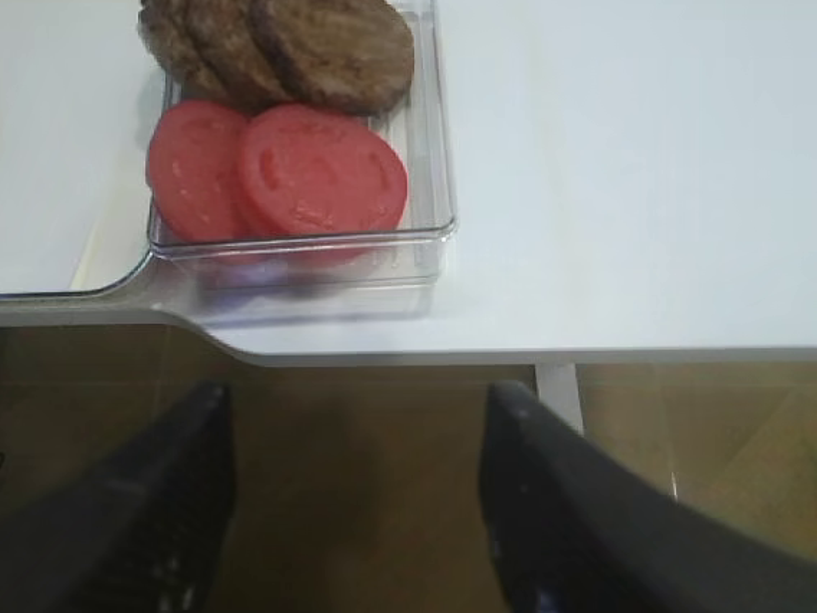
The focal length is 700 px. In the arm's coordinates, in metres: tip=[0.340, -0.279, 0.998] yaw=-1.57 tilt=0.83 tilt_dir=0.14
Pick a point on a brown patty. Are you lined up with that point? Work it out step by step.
Brown patty: pixel (338, 45)
Spot straight below the gripper: (454, 603)
Offset right in the picture ~ -0.031 m
Offset up in the picture ~ 0.233 m
Picture right, in the arm's axes = (cos(yaw), sin(yaw)) = (cos(-1.57), sin(-1.57)) = (0.001, -1.000)
Picture up, in the arm's axes = (-sin(yaw), cos(yaw)) = (1.000, 0.001)
Move = offset right * picture right + offset up * picture up = -0.031 * (0.001, -1.000) + 0.233 * (1.000, 0.001) = (0.233, 0.031) m
New position = tip + move = (0.340, -0.279) + (0.233, 0.031) = (0.573, -0.248) m
Length of the move = sqrt(0.233**2 + 0.031**2) = 0.235 m
Lined up (within 0.02 m)? 0.235 >= 0.02, so no
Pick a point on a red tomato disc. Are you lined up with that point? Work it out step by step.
Red tomato disc: pixel (192, 167)
Spot straight below the gripper: (454, 603)
Offset right in the picture ~ -0.095 m
Offset up in the picture ~ 0.155 m
Picture right, in the arm's axes = (cos(yaw), sin(yaw)) = (cos(-1.57), sin(-1.57)) = (0.001, -1.000)
Picture up, in the arm's axes = (-sin(yaw), cos(yaw)) = (1.000, 0.001)
Move = offset right * picture right + offset up * picture up = -0.095 * (0.001, -1.000) + 0.155 * (1.000, 0.001) = (0.155, 0.095) m
New position = tip + move = (0.340, -0.279) + (0.155, 0.095) = (0.495, -0.184) m
Length of the move = sqrt(0.155**2 + 0.095**2) = 0.182 m
Lined up (within 0.02 m)? 0.182 >= 0.02, so no
